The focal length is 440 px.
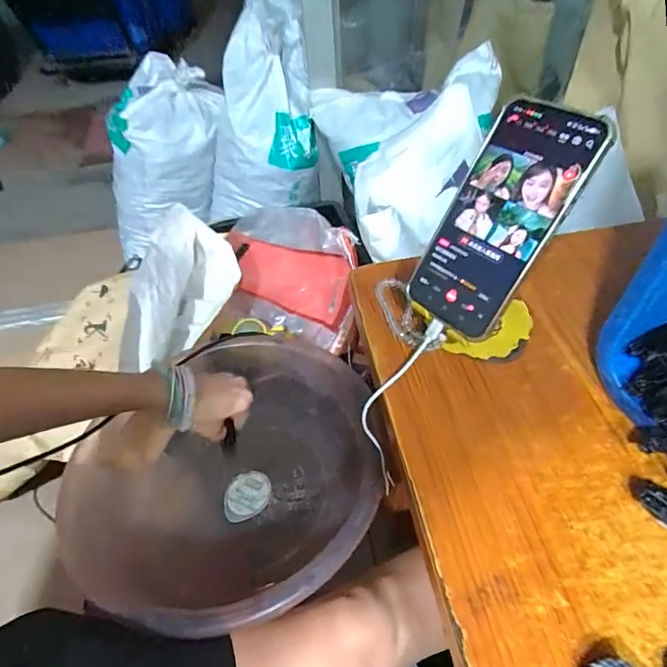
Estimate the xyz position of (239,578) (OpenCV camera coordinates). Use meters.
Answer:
(-0.110, 0.287, 0.514)

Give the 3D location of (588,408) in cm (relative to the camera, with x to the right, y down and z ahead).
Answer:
(19.7, 5.8, 33.9)

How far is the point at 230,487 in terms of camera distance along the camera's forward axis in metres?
0.594

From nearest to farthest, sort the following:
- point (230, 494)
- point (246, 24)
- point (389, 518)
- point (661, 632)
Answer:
point (661, 632)
point (230, 494)
point (389, 518)
point (246, 24)

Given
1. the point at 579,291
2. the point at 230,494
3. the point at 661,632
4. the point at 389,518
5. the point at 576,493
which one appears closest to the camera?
the point at 661,632

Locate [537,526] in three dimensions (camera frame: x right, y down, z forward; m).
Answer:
(0.131, 0.124, 0.283)

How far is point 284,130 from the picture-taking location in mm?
1015

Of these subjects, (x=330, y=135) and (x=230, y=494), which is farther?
(x=330, y=135)

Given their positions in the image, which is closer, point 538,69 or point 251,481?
point 251,481

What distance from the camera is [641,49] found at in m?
0.774

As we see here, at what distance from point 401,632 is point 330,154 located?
927 mm

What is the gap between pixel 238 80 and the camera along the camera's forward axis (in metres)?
1.051

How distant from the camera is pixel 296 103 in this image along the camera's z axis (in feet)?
3.529

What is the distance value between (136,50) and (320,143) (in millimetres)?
1747

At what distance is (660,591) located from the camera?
10.07 inches

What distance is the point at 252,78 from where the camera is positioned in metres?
1.046

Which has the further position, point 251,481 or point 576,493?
point 251,481

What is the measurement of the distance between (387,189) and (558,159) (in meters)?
0.470

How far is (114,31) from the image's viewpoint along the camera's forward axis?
6.807 ft

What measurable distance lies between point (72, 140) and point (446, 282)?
2432 mm

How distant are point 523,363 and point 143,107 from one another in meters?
1.128

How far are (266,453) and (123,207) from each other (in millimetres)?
854

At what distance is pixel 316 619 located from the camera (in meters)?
0.394
